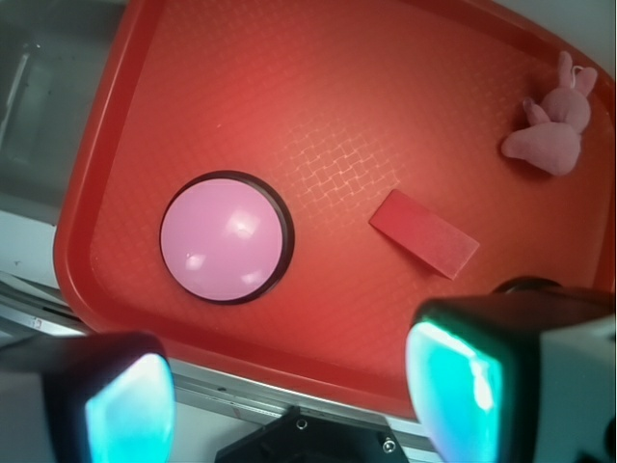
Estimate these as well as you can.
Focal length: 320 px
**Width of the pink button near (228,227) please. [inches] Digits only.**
3.0

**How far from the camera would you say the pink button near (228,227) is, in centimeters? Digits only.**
18.1

